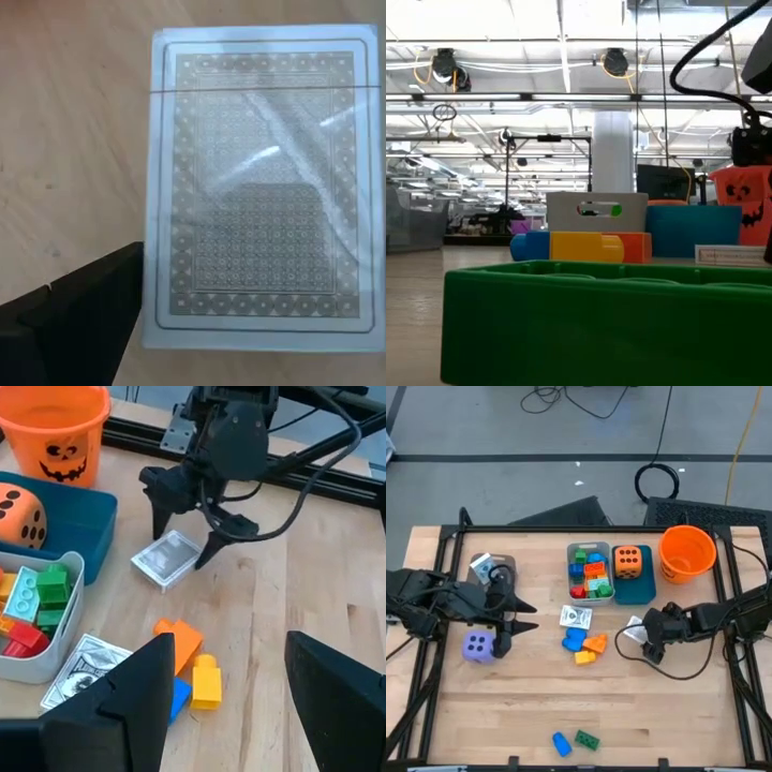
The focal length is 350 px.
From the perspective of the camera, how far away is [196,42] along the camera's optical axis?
10.4cm

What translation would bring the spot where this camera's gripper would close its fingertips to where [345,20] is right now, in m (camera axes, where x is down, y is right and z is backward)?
(-0.077, 0.025, -0.003)

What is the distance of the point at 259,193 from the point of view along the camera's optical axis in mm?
96

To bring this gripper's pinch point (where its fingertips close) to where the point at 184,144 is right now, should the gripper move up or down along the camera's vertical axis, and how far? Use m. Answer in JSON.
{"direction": "up", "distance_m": 0.033}

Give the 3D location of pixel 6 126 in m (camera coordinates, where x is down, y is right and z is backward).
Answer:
(-0.023, -0.064, -0.131)

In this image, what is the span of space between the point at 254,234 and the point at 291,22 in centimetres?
7.3

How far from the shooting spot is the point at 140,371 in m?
0.112

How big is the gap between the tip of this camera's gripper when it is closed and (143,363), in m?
0.054

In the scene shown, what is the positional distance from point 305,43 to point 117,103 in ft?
0.213

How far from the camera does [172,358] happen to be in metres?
0.110

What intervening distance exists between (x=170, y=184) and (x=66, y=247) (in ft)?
0.149

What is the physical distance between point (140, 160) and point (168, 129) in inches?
0.80

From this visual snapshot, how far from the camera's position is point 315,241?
92 millimetres

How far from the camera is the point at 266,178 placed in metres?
0.096

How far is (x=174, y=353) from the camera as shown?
0.110m

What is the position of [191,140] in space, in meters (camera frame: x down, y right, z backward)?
(-0.015, 0.000, -0.101)

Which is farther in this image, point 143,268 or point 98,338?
point 143,268

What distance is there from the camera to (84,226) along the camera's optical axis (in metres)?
0.121

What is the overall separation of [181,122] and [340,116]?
0.149 feet

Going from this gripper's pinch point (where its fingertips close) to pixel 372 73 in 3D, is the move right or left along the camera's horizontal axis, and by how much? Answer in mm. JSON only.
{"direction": "right", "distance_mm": 25}

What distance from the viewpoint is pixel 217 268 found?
9.6 cm

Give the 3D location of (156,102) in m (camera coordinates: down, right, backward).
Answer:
(-0.027, -0.010, -0.105)

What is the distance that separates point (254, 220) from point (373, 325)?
0.140 ft
